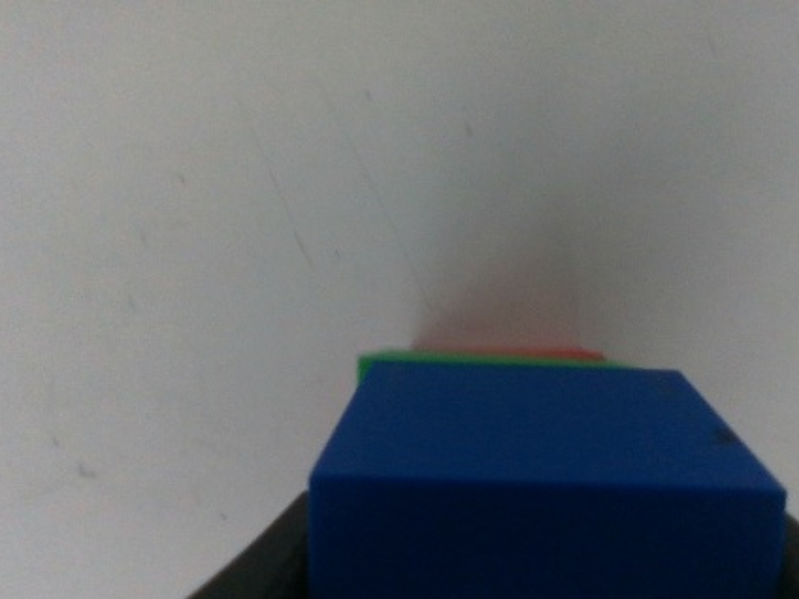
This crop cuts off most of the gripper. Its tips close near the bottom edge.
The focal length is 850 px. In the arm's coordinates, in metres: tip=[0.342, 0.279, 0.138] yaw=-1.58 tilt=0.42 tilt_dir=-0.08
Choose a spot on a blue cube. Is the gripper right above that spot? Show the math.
Blue cube: pixel (545, 501)
Spot straight below the gripper: (516, 573)
Offset right in the image ~ 0.002 m
Offset up in the image ~ 0.012 m
Image right, in the arm's axes = (cos(yaw), sin(yaw)) = (cos(-1.58), sin(-1.58)) = (-0.009, -1.000)
Image up, in the arm's axes = (-sin(yaw), cos(yaw)) = (1.000, -0.009)
Move = offset right * image right + offset up * image up = 0.002 * (-0.009, -1.000) + 0.012 * (1.000, -0.009) = (0.012, -0.002) m
New position = tip + move = (0.342, 0.279) + (0.012, -0.002) = (0.354, 0.277) m
Length of the move = sqrt(0.012**2 + (-0.002)**2) = 0.012 m
Lined up (within 0.02 m)? 0.012 < 0.02, so yes
